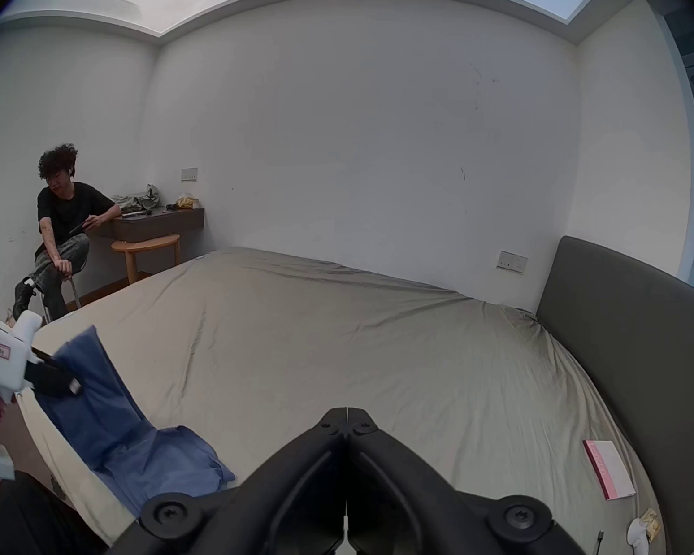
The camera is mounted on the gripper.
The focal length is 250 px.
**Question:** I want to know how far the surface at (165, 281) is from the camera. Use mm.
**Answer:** 968 mm

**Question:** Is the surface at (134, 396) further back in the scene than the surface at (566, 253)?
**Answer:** nope

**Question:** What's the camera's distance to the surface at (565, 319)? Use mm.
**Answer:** 912 mm

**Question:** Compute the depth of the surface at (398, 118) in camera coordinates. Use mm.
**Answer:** 1181 mm

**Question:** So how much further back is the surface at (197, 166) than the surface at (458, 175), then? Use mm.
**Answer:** 348 mm

